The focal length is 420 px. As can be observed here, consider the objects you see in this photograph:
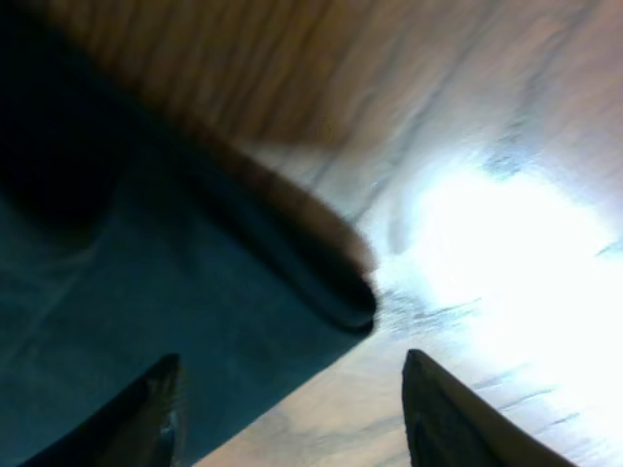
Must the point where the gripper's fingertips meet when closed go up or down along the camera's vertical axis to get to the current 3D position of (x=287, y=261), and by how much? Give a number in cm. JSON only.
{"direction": "up", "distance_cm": 2.7}

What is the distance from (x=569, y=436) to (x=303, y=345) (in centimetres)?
10.0

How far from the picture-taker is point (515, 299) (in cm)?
12.3

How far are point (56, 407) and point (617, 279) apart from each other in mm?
194

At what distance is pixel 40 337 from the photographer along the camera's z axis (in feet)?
0.46

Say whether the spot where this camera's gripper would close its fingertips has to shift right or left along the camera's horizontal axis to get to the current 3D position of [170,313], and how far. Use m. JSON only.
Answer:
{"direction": "left", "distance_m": 0.039}

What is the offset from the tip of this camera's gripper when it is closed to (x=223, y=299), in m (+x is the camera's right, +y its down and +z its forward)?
(-0.021, -0.015, 0.031)

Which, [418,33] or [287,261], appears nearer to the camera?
[418,33]

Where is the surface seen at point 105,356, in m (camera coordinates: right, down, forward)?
(-0.071, 0.042, 0.141)

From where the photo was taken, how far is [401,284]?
123 mm

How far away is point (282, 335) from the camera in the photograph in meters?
0.13

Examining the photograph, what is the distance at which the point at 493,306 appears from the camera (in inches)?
4.92

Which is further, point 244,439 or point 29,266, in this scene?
point 244,439

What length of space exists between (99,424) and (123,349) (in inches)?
3.19

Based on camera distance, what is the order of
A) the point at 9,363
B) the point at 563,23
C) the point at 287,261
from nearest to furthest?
the point at 563,23, the point at 287,261, the point at 9,363

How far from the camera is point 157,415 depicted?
0.08m

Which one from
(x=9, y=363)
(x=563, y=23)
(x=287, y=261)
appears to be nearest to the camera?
(x=563, y=23)

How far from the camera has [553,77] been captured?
9.4cm

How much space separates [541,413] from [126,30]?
0.553 feet

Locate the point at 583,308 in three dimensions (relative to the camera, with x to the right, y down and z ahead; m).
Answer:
(0.077, 0.021, 0.123)

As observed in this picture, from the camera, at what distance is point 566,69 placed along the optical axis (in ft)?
0.30

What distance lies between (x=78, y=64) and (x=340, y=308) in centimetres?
9.4

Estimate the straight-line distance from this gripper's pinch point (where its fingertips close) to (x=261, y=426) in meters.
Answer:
0.08

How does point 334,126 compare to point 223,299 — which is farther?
point 223,299

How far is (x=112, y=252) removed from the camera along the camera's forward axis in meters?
0.12

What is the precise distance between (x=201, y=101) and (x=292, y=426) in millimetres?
120

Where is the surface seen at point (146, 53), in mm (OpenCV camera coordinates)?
(-39, -42, 96)
